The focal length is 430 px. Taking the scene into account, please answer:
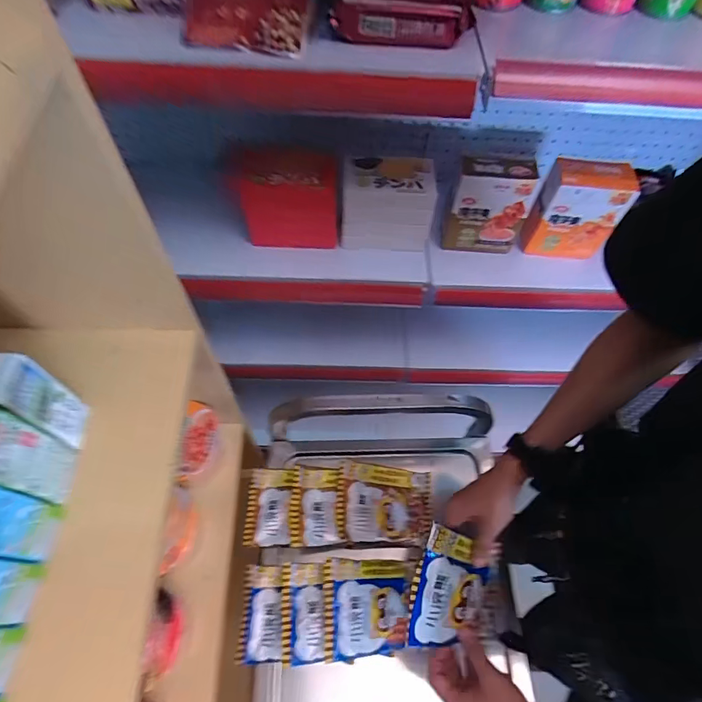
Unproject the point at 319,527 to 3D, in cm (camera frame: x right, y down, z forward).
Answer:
(-4.7, 27.5, 64.7)

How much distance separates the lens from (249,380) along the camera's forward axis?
3.311 feet

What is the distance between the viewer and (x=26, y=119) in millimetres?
321

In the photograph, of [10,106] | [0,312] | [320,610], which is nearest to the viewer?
[10,106]

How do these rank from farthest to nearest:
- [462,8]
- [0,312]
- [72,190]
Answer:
[0,312]
[462,8]
[72,190]

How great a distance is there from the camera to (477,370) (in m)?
0.988

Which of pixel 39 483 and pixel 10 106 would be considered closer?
pixel 10 106

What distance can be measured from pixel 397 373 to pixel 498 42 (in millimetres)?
615

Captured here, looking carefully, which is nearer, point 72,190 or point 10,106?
point 10,106

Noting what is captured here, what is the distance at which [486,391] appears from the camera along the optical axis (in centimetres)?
100.5

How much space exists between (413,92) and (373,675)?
2.606 feet

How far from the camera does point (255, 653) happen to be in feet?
1.939

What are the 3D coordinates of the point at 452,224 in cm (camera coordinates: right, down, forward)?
(16.9, -20.3, 73.1)

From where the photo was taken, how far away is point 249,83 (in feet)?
1.559

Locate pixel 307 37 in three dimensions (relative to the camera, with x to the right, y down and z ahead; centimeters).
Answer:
(-4.3, -31.9, 47.9)

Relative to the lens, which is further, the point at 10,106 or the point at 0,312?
the point at 0,312

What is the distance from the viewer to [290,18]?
481 mm

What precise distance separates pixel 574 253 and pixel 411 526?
549 millimetres

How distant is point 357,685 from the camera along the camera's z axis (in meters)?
0.625

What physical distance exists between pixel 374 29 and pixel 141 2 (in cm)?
25.6

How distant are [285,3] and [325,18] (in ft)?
0.157

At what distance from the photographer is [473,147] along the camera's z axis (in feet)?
2.746

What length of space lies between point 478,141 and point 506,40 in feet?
0.862
